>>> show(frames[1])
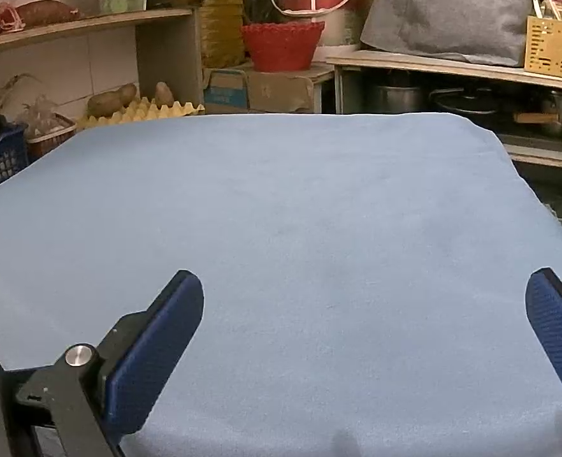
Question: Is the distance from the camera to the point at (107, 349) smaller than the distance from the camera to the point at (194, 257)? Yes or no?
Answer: Yes

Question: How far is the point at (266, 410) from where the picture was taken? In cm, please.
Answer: 18.9 cm

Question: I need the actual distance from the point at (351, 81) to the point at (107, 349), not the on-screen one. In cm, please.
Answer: 99.4 cm

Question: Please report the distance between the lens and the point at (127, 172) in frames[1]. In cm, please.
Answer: 49.6 cm

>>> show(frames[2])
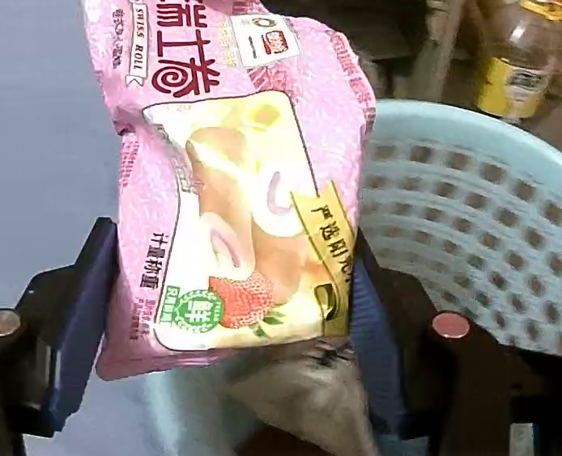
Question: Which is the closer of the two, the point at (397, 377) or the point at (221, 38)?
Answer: The point at (397, 377)

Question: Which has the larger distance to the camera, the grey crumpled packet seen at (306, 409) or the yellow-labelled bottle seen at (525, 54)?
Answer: The yellow-labelled bottle

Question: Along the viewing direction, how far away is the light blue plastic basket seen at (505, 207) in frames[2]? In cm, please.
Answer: 29.7 cm

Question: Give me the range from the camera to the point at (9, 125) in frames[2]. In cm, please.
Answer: 27.5 cm

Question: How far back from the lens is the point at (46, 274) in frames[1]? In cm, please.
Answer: 30.5 cm

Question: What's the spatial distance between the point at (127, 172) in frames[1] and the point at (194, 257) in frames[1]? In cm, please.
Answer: 24.2 cm

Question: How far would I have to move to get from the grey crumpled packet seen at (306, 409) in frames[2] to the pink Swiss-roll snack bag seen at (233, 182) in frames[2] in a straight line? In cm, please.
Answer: 25.8 cm

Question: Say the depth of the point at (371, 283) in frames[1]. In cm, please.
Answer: 26.9 cm

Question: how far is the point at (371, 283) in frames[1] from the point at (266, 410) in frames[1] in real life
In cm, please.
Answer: 12.1 cm

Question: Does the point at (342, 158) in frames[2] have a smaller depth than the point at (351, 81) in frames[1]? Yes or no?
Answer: Yes

